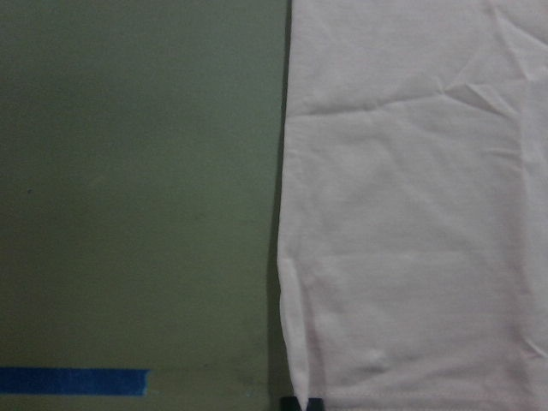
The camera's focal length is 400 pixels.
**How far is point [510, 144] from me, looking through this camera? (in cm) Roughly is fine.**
17cm.

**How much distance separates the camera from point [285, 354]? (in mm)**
159mm.

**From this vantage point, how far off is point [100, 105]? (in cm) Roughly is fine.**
16cm.

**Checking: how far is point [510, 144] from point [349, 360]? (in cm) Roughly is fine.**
12cm.

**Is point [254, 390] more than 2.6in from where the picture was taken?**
Yes.

